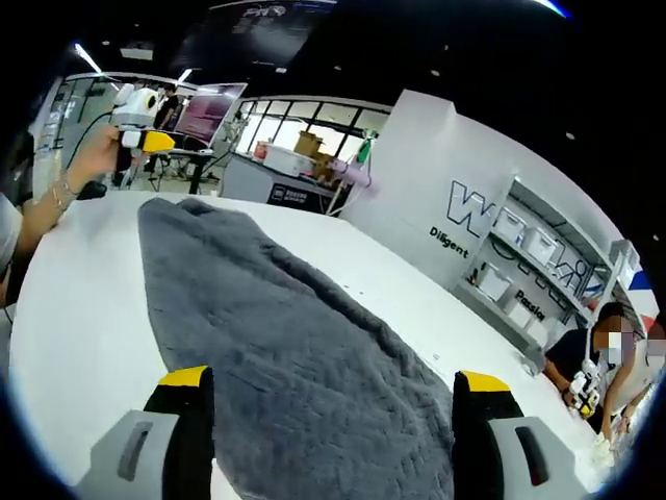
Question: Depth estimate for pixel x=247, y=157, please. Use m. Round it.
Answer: 2.17

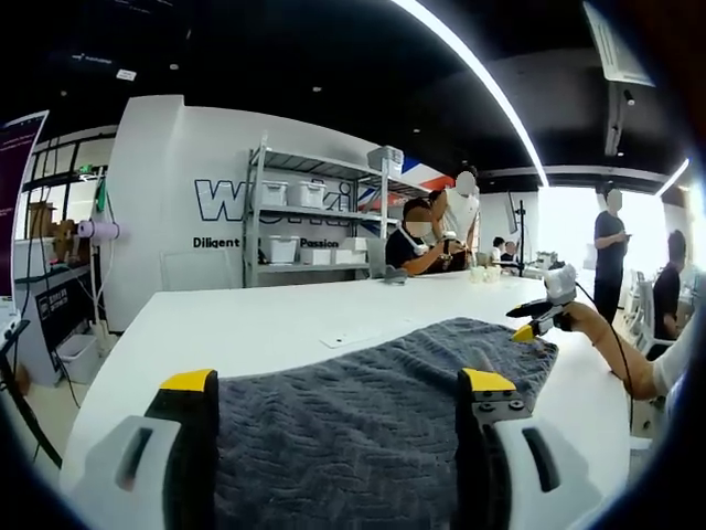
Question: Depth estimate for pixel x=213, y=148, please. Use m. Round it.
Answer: 2.02

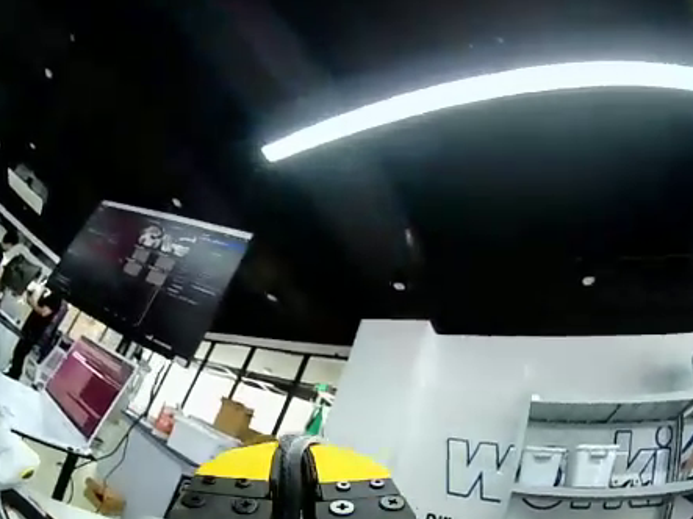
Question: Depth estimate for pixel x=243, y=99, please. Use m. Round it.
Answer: 2.23

